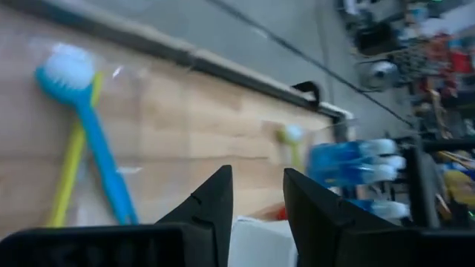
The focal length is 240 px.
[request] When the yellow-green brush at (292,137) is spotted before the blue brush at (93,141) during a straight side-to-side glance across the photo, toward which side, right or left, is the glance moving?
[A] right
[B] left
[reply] B
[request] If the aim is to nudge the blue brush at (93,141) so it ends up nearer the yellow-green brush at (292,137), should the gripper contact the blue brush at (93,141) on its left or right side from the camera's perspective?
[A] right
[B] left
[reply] B
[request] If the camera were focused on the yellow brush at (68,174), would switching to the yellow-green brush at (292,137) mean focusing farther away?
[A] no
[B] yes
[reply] B
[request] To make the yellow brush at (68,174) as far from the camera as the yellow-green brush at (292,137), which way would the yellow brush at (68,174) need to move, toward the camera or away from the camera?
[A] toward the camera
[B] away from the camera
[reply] B
